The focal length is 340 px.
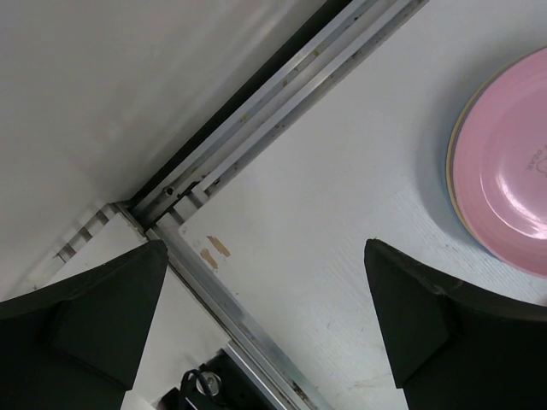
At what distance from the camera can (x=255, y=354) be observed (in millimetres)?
384

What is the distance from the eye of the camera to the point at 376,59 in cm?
32.8

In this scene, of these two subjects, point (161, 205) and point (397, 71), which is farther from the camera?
point (161, 205)

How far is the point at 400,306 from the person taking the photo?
108 mm

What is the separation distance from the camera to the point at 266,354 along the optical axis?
0.380 metres

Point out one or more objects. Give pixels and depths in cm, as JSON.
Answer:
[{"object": "metal rail", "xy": [282, 111], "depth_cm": 35.7}]

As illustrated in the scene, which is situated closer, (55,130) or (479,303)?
(479,303)

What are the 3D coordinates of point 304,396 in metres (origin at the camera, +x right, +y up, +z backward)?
(0.033, -0.214, -0.380)

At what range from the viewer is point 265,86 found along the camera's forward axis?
373mm

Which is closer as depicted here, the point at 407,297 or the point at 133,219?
the point at 407,297

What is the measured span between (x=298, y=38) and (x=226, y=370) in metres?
0.384

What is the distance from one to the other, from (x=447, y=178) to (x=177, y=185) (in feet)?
0.960

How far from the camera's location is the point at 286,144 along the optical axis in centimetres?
34.8

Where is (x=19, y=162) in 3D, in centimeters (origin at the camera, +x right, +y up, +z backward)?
(-17.4, 3.2, -22.5)

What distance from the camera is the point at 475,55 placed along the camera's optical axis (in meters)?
0.317

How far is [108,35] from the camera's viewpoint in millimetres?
193

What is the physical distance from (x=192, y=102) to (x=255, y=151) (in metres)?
0.082

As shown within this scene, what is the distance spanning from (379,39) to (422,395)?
331 millimetres
